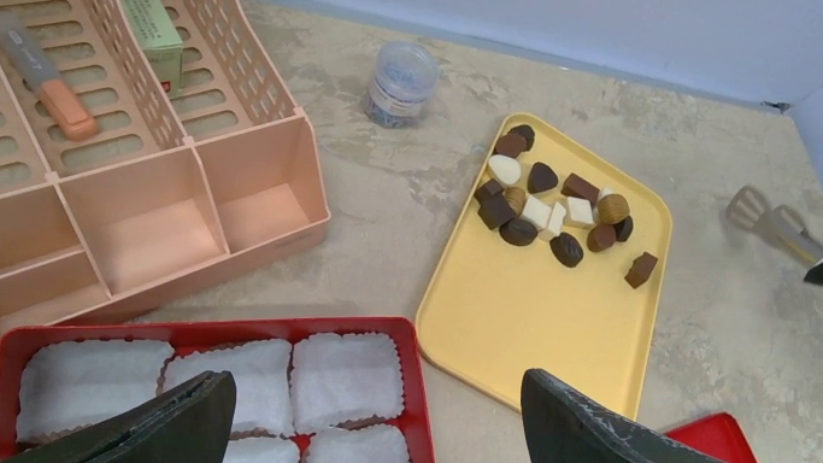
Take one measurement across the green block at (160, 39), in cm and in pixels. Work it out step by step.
Real span ≈ 3.0 cm
Endpoints: (142, 50), (177, 31)
Apparent span = √((177 - 142)² + (50 - 31)²) = 40 px
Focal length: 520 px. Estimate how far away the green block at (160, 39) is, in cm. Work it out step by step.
Distance = focal length · real span / apparent span = 520 · 3.0 / 40 = 39.0 cm
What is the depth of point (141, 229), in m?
0.362
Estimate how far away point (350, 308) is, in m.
0.419
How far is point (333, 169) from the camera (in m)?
0.462
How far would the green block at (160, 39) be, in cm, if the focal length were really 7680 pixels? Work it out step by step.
Distance = focal length · real span / apparent span = 7680 · 3.0 / 40 = 576.0 cm
